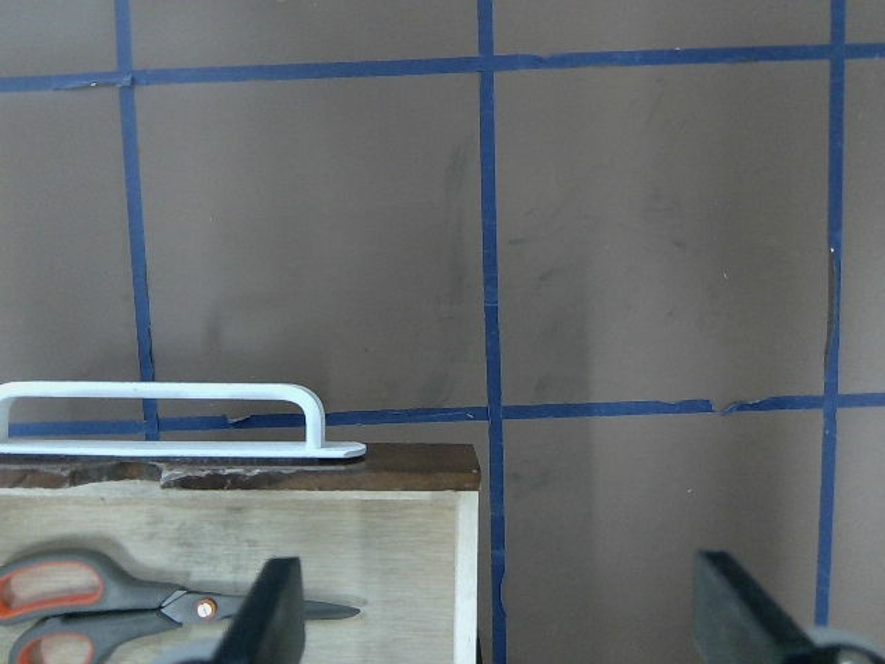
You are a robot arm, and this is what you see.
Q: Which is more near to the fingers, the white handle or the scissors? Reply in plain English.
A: Comparing distances from the fingertips to the white handle and to the scissors, the shorter one belongs to the white handle.
